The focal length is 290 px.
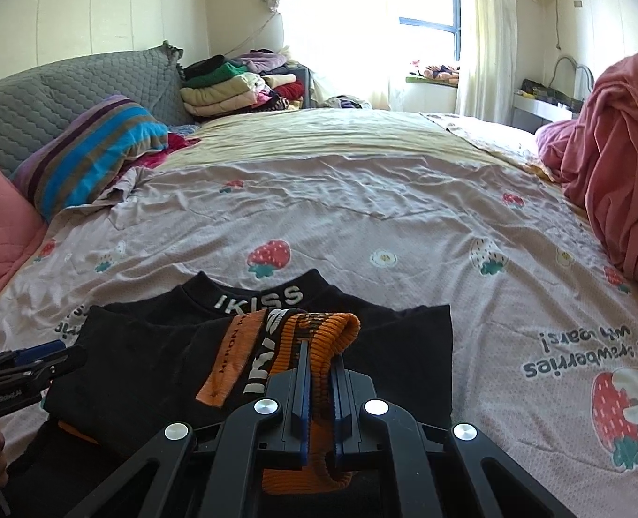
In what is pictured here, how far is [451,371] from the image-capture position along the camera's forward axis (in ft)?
0.663

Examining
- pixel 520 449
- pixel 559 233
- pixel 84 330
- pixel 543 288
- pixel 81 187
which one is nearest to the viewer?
pixel 520 449

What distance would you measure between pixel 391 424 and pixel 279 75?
7.568ft

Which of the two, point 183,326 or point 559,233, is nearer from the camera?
point 183,326

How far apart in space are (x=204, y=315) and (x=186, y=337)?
0.041 metres

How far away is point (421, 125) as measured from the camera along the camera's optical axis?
111.6 centimetres

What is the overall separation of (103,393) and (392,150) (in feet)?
2.674

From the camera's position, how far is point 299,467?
0.058 meters

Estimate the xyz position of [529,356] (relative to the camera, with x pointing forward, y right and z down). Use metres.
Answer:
(0.219, 0.211, 0.093)

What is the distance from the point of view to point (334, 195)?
0.496 metres

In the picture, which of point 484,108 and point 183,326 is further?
point 484,108

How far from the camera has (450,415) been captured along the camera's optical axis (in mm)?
174

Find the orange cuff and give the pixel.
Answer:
(317, 342)

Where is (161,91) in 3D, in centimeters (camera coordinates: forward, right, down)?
(125.2, -88.5, -96.8)

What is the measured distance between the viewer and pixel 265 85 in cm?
165.3

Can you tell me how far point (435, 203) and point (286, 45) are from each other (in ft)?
8.341

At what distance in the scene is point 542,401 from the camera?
0.177 m

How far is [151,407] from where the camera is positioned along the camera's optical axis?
0.183m
